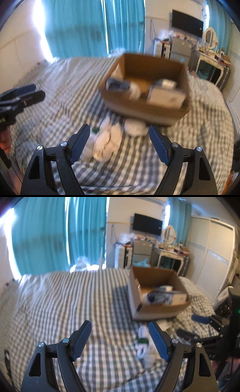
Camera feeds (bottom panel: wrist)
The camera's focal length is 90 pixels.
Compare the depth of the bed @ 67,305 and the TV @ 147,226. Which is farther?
the TV
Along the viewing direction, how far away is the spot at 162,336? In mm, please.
80 mm
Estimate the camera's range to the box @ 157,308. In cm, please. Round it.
25 cm
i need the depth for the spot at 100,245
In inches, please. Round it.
72 in
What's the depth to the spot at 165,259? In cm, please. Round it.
198 cm
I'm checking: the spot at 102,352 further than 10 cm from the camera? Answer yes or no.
yes
